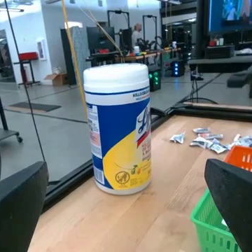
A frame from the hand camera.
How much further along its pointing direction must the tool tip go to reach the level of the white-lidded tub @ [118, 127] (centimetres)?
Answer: about 21.4 cm
